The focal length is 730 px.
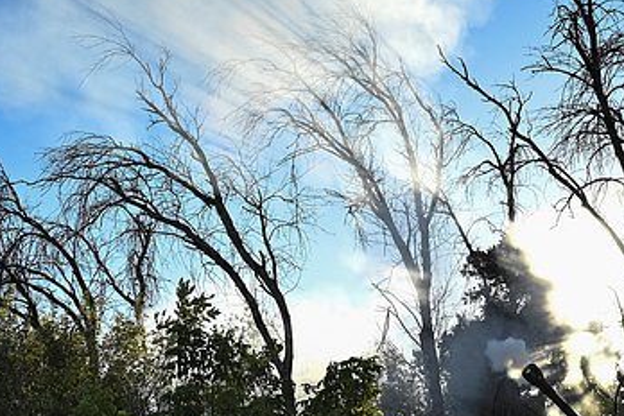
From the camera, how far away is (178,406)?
5401mm

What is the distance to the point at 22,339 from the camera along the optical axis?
29.0ft

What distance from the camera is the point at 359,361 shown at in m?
5.48

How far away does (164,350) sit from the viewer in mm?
5811

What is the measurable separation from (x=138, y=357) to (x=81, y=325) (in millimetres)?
2137

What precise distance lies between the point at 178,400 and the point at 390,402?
50.1 ft

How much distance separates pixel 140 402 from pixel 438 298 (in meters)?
8.87

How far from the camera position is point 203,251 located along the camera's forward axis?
43.6ft

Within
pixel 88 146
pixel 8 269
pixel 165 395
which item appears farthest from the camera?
pixel 8 269

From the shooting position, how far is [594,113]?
7.75 metres

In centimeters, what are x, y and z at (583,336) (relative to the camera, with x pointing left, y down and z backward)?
(-501, 236, -1348)

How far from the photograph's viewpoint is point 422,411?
64.2ft

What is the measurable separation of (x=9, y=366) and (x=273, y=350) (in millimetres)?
2786

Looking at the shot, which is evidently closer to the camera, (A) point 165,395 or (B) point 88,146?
(A) point 165,395

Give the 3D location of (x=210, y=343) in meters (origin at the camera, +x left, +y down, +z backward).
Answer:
(0.73, 0.97, -5.50)

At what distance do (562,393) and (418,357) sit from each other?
6.60m

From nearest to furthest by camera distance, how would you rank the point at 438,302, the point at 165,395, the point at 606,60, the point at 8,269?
the point at 165,395 → the point at 606,60 → the point at 8,269 → the point at 438,302

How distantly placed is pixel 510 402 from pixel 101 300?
8284 millimetres

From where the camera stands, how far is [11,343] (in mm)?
7874

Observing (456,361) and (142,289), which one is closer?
(142,289)

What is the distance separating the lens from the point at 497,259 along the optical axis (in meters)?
16.3

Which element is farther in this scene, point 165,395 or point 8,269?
point 8,269

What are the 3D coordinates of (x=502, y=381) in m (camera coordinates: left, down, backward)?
(-3.79, 3.41, -14.64)
